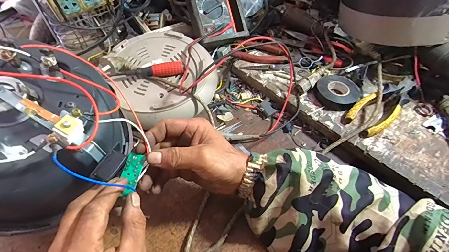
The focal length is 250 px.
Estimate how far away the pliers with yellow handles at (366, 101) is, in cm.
43.3
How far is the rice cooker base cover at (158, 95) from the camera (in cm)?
48.5
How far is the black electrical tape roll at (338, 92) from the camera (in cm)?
45.9
